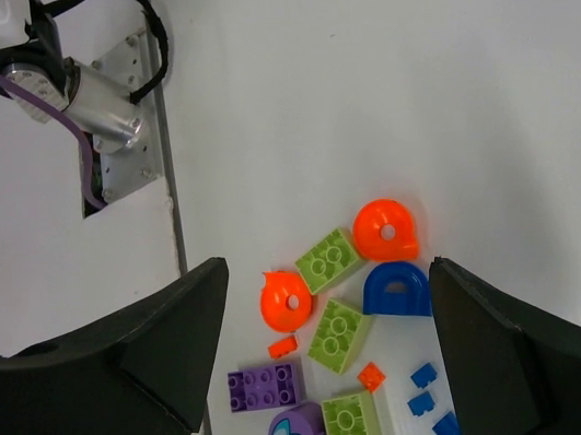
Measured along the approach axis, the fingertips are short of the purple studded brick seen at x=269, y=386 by 33 mm.
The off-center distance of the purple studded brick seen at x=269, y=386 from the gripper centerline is 48 mm left.
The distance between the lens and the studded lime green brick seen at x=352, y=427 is 298 mm.
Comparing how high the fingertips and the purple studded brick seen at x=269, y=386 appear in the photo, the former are higher.
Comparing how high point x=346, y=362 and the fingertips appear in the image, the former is lower.
